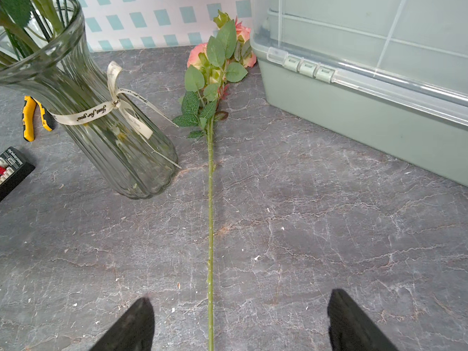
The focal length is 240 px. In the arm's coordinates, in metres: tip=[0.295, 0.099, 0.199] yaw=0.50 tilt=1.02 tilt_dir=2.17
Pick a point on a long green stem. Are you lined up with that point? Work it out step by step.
Long green stem: pixel (210, 130)
Where the gripper would land if lowered straight down: (265, 329)
Gap right in the picture ≈ -0.072 m
Gap up in the picture ≈ 0.255 m
Picture right, in the arm's axes = (cos(yaw), sin(yaw)) = (cos(0.50), sin(0.50)) = (0.878, 0.479)
Picture up, in the arm's axes = (-sin(yaw), cos(yaw)) = (-0.479, 0.878)
Move = gap right × picture right + gap up × picture up = -0.072 × (0.878, 0.479) + 0.255 × (-0.479, 0.878) = (-0.185, 0.189) m
Goal = tip + move = (0.295, 0.099) + (-0.185, 0.189) = (0.110, 0.288) m
Distance to move = √((-0.185)² + 0.189²) = 0.264 m
Lined up (within 0.02 m)? 0.264 ≥ 0.02, so no
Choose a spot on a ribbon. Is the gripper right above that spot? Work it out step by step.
Ribbon: pixel (79, 118)
Where the gripper would land if lowered straight down: (265, 329)
Gap right in the picture ≈ -0.163 m
Gap up in the picture ≈ 0.162 m
Picture right, in the arm's axes = (cos(yaw), sin(yaw)) = (cos(0.50), sin(0.50)) = (0.878, 0.479)
Picture up, in the arm's axes = (-sin(yaw), cos(yaw)) = (-0.479, 0.878)
Move = gap right × picture right + gap up × picture up = -0.163 × (0.878, 0.479) + 0.162 × (-0.479, 0.878) = (-0.221, 0.064) m
Goal = tip + move = (0.295, 0.099) + (-0.221, 0.064) = (0.074, 0.163) m
Distance to move = √((-0.221)² + 0.064²) = 0.230 m
Lined up (within 0.02 m)? 0.230 ≥ 0.02, so no
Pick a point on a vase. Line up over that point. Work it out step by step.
Vase: pixel (60, 76)
Where the gripper would land if lowered straight down: (265, 329)
Gap right in the picture ≈ -0.150 m
Gap up in the picture ≈ 0.165 m
Picture right, in the arm's axes = (cos(yaw), sin(yaw)) = (cos(0.50), sin(0.50)) = (0.878, 0.479)
Picture up, in the arm's axes = (-sin(yaw), cos(yaw)) = (-0.479, 0.878)
Move = gap right × picture right + gap up × picture up = -0.150 × (0.878, 0.479) + 0.165 × (-0.479, 0.878) = (-0.211, 0.073) m
Goal = tip + move = (0.295, 0.099) + (-0.211, 0.073) = (0.084, 0.172) m
Distance to move = √((-0.211)² + 0.073²) = 0.223 m
Lined up to begin with (within 0.02 m)? 0.223 ≥ 0.02, so no
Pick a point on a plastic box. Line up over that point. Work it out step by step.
Plastic box: pixel (434, 69)
Where the gripper would land if lowered straight down: (265, 329)
Gap right in the picture ≈ 0.171 m
Gap up in the picture ≈ 0.186 m
Picture right, in the arm's axes = (cos(yaw), sin(yaw)) = (cos(0.50), sin(0.50)) = (0.878, 0.479)
Picture up, in the arm's axes = (-sin(yaw), cos(yaw)) = (-0.479, 0.878)
Move = gap right × picture right + gap up × picture up = 0.171 × (0.878, 0.479) + 0.186 × (-0.479, 0.878) = (0.061, 0.245) m
Goal = tip + move = (0.295, 0.099) + (0.061, 0.245) = (0.356, 0.344) m
Distance to move = √(0.061² + 0.245²) = 0.252 m
Lined up to begin with (within 0.02 m)? 0.252 ≥ 0.02, so no
